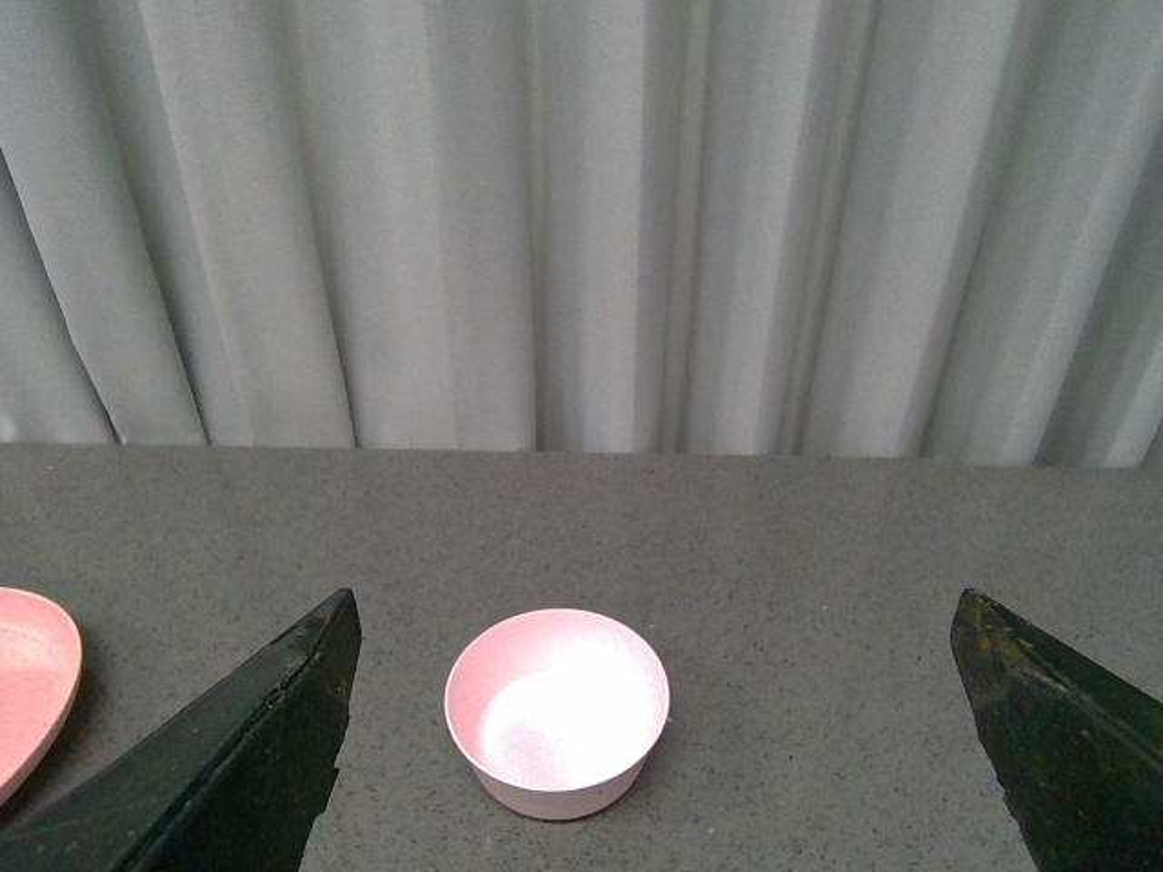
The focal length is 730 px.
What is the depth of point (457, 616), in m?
0.504
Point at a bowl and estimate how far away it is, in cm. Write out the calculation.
Pixel: (558, 711)
Edges: (499, 801), (605, 617)
Apparent size = sqrt((605 - 499)**2 + (801 - 617)**2) = 212 px
Actual size ~ 11.8 cm
Distance from the camera = focal length * actual size / apparent size = 730 * 11.8 / 212 = 40.6 cm
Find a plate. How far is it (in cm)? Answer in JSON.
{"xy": [28, 698], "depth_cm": 43.6}
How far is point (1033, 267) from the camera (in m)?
0.617
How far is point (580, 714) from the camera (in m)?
0.431
